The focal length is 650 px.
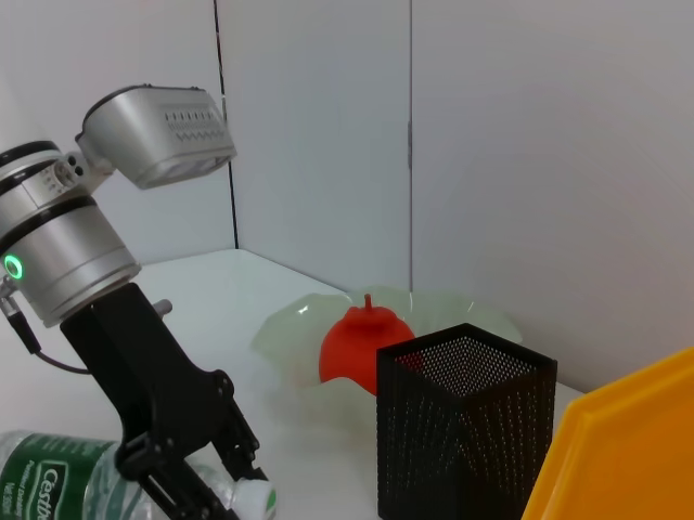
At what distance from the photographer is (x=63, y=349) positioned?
0.670m

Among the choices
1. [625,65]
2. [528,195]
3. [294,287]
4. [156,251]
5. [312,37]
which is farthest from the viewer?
[156,251]

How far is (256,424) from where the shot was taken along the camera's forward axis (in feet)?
1.693

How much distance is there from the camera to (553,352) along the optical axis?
1.895ft

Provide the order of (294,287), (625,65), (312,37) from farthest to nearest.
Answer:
1. (294,287)
2. (312,37)
3. (625,65)

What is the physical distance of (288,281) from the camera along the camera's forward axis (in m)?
0.868

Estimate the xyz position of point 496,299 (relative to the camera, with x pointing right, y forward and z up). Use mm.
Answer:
(133, 619, -36)

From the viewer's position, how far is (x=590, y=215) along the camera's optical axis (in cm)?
52.0

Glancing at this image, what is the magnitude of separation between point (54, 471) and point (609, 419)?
0.288 metres

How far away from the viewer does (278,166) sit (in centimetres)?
88.7

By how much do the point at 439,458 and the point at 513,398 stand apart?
0.161ft

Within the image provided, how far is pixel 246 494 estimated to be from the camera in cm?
34.9

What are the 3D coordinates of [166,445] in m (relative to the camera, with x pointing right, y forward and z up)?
(-0.086, 0.304, -0.085)

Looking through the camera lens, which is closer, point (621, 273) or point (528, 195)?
point (621, 273)

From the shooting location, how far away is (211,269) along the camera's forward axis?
0.927m

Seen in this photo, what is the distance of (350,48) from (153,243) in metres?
0.436

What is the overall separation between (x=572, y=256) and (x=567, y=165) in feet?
0.245

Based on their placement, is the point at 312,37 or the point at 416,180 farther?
the point at 312,37

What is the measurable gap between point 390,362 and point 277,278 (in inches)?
21.22

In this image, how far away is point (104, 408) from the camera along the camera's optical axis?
21.57 inches

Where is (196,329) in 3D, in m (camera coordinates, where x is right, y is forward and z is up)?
(-0.171, 0.711, -0.074)

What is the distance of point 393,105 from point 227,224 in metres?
0.434

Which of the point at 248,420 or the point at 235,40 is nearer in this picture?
the point at 248,420
